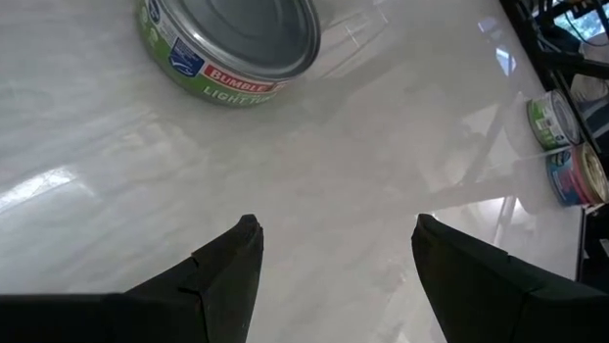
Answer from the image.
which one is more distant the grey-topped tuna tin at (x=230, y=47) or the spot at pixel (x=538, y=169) the spot at pixel (x=538, y=169)
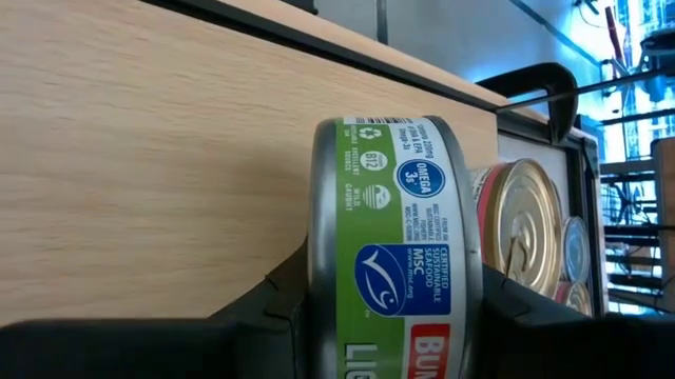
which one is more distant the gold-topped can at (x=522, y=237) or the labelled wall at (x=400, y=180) the gold-topped can
